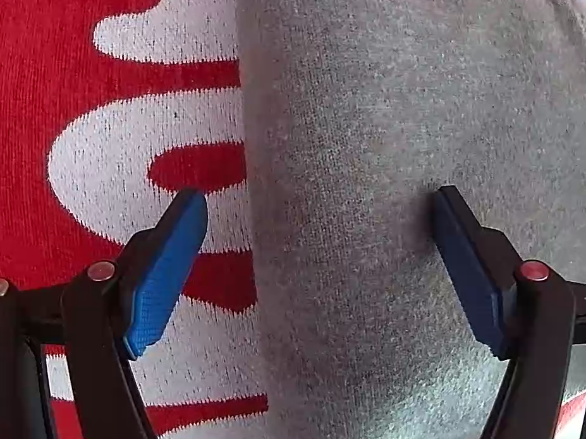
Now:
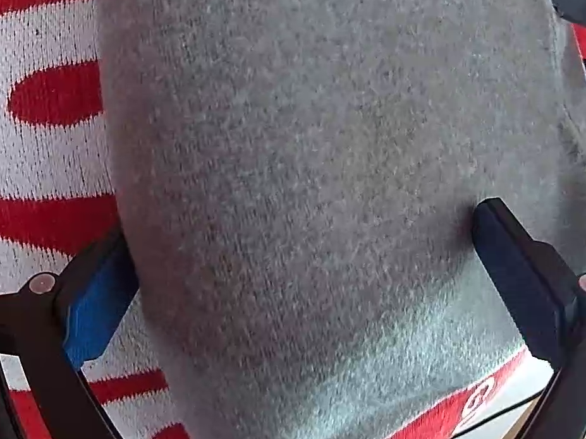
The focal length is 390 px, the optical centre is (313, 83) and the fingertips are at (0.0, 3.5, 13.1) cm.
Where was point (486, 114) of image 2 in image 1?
[546, 199]
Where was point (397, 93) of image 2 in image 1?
[469, 187]
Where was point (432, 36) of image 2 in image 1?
[502, 141]
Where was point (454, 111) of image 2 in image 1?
[518, 199]
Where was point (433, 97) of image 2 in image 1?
[501, 189]
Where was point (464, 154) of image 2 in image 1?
[524, 232]
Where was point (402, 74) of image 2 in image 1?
[474, 173]
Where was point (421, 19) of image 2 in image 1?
[493, 128]
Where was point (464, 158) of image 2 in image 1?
[524, 235]
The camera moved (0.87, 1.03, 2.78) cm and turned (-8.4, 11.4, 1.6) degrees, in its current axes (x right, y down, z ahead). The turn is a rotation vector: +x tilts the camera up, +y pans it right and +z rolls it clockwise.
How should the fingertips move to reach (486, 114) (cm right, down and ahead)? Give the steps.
In image 1: (546, 199)
Lens distortion: too large to triangulate
Depth ≈ 13.5 cm
Right of the camera ≈ 6.5 cm
Down from the camera ≈ 1.2 cm
Offset = (right, down, depth) - fingertips = (6.5, 1.2, 13.5) - (0.0, 3.5, 13.1) = (6.5, -2.3, 0.4) cm
Would the fingertips close on that exact spot? no
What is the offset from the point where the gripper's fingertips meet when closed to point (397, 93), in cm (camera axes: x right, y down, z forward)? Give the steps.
In image 1: (469, 187)
Lens distortion: too large to triangulate
Depth ≈ 11.5 cm
Right of the camera = (x - centre x) · depth / focal length = (397 - 313) · 11.5 / 390 = 2.5 cm
Down from the camera = (y - centre y) · depth / focal length = (93 - 83) · 11.5 / 390 = 0.3 cm
Offset = (right, down, depth) - fingertips = (2.5, 0.3, 11.5) - (0.0, 3.5, 13.1) = (2.5, -3.2, -1.6) cm
Would the fingertips close on that exact spot? no
